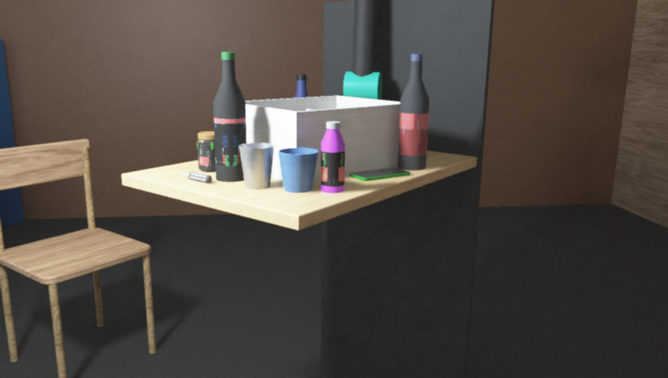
**Question:** Is the gap between the camera and the cup @ <257, 164> smaller than 1.9 ft? Return a boolean.
**Answer:** False

**Question:** Which one is closer to the lens, the bottle @ <413, 120> or the spot at <7, 312>, in this image?
**Answer:** The bottle @ <413, 120>.

**Question:** How far is the phone @ <380, 174> from where the picture was taken?
**Answer:** 4.7 ft.

